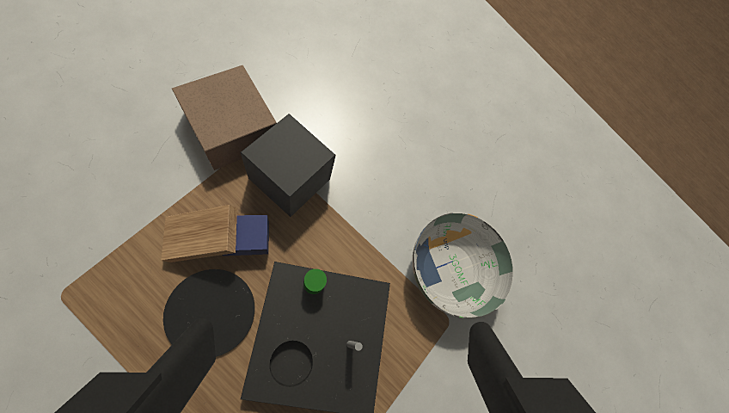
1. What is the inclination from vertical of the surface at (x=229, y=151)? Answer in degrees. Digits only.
0
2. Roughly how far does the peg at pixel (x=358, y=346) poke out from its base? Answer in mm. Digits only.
62
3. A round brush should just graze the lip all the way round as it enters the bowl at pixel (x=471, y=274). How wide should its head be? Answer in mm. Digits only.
132
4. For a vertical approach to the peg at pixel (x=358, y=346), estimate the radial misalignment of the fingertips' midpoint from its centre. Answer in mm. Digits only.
48
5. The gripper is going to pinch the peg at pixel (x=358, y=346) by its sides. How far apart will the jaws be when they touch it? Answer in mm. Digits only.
8
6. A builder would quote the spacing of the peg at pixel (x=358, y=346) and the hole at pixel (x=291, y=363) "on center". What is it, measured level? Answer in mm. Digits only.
70
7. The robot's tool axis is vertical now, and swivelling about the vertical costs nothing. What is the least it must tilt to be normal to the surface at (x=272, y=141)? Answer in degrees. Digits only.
0
